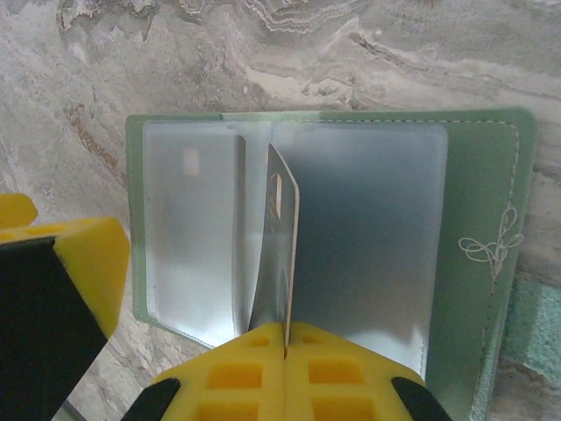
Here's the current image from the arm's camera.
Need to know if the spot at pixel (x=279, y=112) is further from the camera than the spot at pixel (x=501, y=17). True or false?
True.

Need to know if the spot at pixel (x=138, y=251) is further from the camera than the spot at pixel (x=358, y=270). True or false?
True.

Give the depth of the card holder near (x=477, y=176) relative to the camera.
Roughly 8.9 centimeters.

